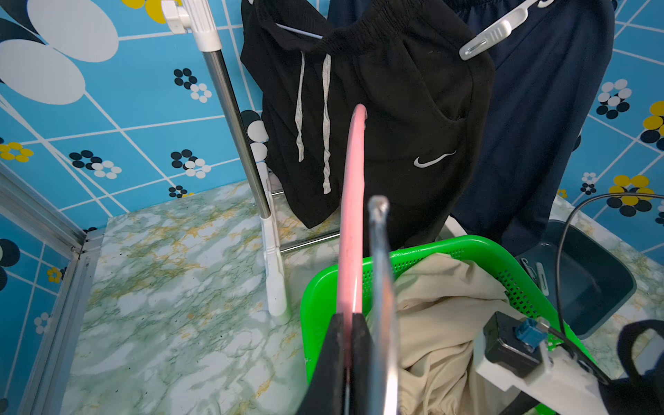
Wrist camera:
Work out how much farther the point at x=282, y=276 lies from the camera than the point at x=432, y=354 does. 11.2 cm
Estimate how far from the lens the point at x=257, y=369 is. 37.2 cm
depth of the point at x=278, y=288 41.5 cm
